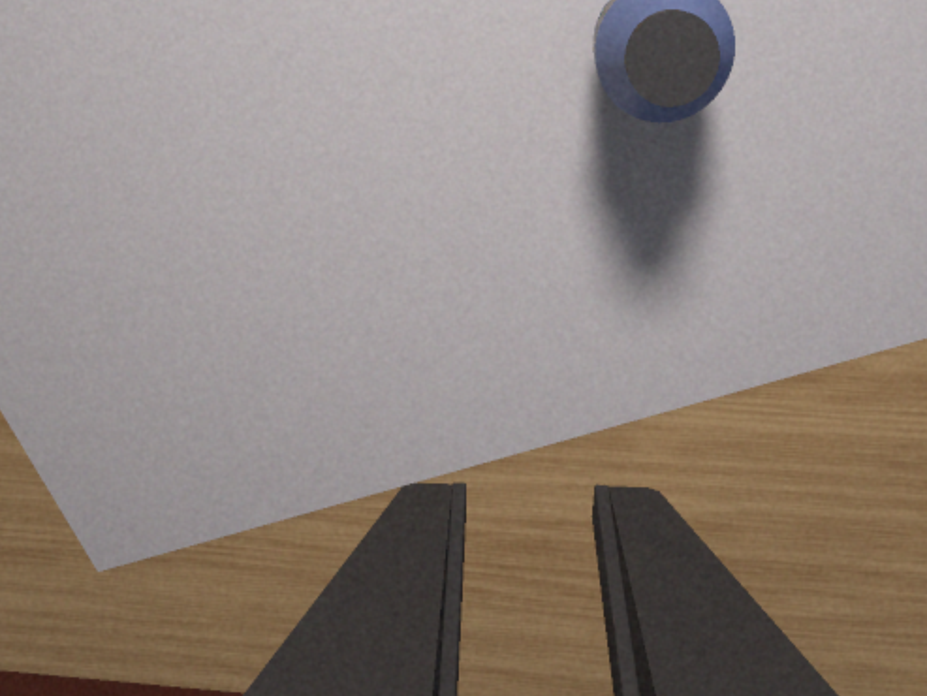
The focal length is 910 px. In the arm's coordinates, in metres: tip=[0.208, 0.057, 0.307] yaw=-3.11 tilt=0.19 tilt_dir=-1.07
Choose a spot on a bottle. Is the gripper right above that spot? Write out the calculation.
Bottle: pixel (662, 47)
Where the gripper would land: (570, 102)
Offset right in the image ≈ 0.029 m
Offset up in the image ≈ 0.030 m
Image right, in the arm's axes = (cos(yaw), sin(yaw)) = (cos(-3.11), sin(-3.11)) = (-1.000, -0.032)
Image up, in the arm's axes = (-sin(yaw), cos(yaw)) = (0.032, -1.000)
Move = offset right × image right + offset up × image up = 0.029 × (-1.000, -0.032) + 0.030 × (0.032, -1.000) = (-0.028, -0.031) m
Goal = tip + move = (0.208, 0.057) + (-0.028, -0.031) = (0.180, 0.026) m
Distance to move = √((-0.028)² + (-0.031)²) = 0.042 m
Lined up (within 0.02 m)? 0.042 ≥ 0.02, so no
